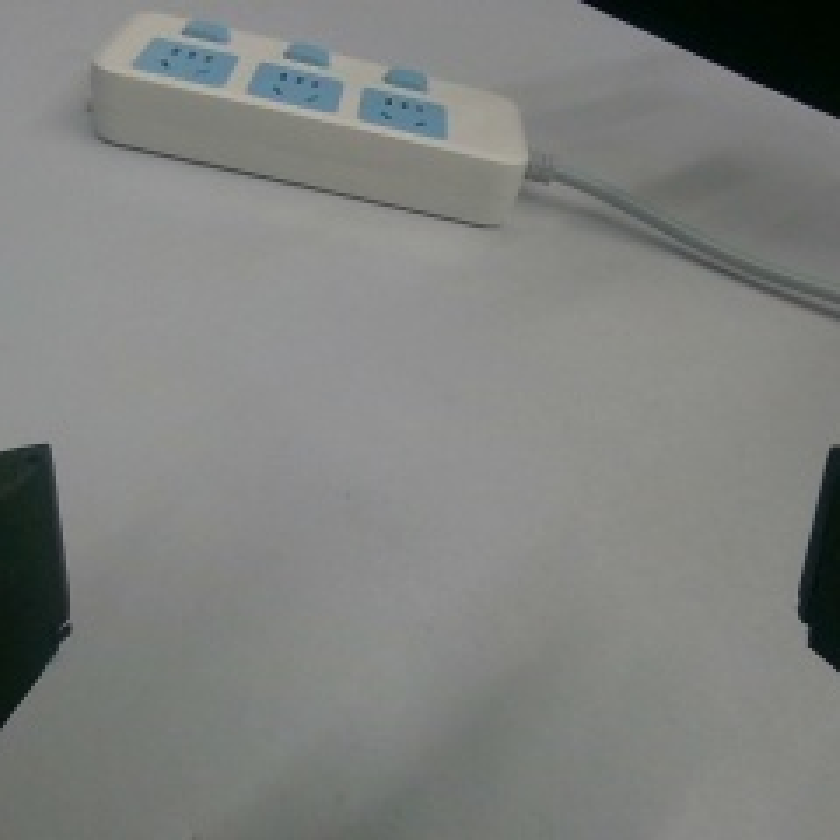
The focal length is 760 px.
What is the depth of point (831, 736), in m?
0.174
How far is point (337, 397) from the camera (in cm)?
21.8
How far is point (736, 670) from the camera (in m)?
0.181
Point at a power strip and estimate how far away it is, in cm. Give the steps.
Pixel: (211, 96)
Opposite edges: (97, 67), (527, 163)
Size in the image = √((527 − 97)² + (163 − 67)²) = 441 px
Actual size ≈ 16.1 cm
Distance from the camera = focal length × actual size ÷ size in the image = 760 × 16.1 ÷ 441 = 27.7 cm
